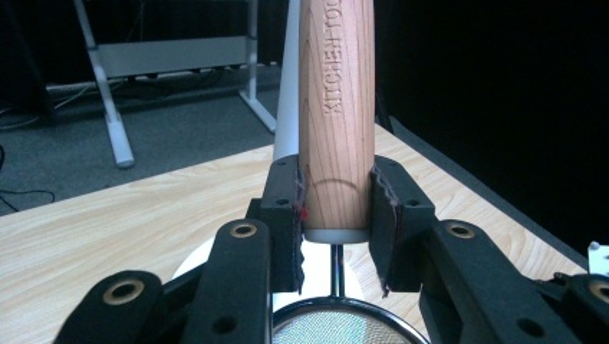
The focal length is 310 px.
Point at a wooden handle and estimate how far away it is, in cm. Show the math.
Position in the image: (336, 20)
Endpoints: (300, 121), (372, 121)
Span in the image = 372 − 300 = 72 px
True span ≈ 2.3 cm
Distance from the camera = focal length × true span ÷ span in the image = 310 × 2.3 ÷ 72 = 9.9 cm
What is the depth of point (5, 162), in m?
1.202
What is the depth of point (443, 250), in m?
0.067
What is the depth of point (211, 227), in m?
0.398
